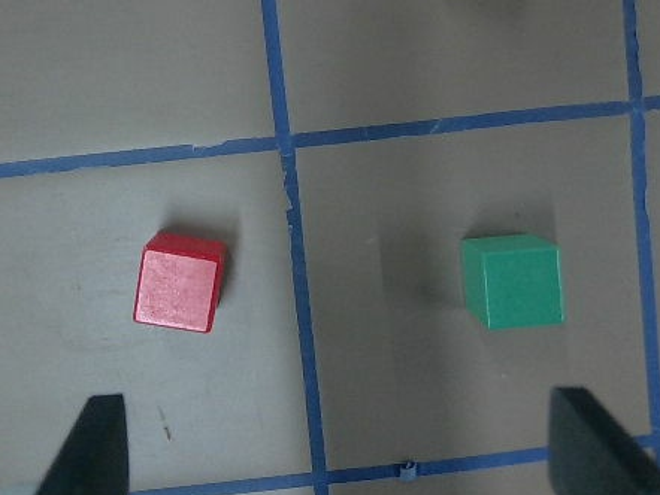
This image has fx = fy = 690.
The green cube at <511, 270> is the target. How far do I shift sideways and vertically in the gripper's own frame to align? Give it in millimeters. 129 mm right / 43 mm down
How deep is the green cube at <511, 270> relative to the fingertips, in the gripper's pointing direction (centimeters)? Approx. 26.6 cm
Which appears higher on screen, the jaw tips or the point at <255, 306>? The point at <255, 306>
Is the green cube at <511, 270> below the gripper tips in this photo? No
